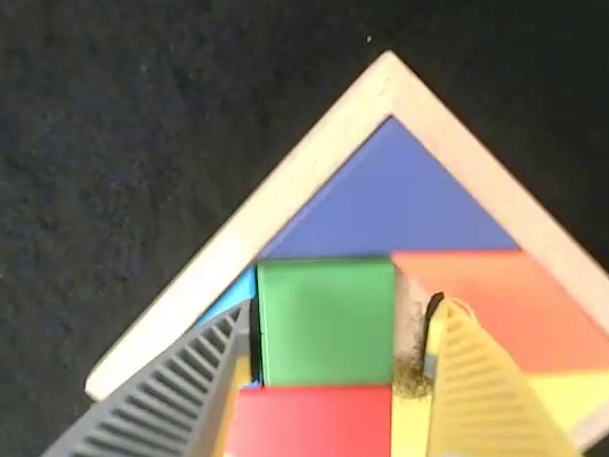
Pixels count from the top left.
> Distance from camera to pixel (249, 147) minus distance to pixel (149, 449): what is it?
Options: 46 millimeters | 11 millimeters | 23 millimeters
46 millimeters
> Depth to pixel (599, 410), please.
Options: 154 millimeters | 76 millimeters
154 millimeters
> pixel (470, 366) vs pixel (320, 268), which is further away
Options: pixel (320, 268) | pixel (470, 366)
pixel (320, 268)
> How far does the camera sit from pixel (132, 319)?
Options: 256 millimeters | 139 millimeters
139 millimeters
> Depth estimate for pixel (132, 146), please.
Options: 252 millimeters | 127 millimeters
127 millimeters
> Estimate the true distance between pixel (132, 146) and pixel (132, 319).
Options: 46 millimeters | 31 millimeters
46 millimeters
> Estimate the true distance between pixel (149, 449) and pixel (320, 268).
Options: 61 millimeters | 219 millimeters | 116 millimeters
61 millimeters
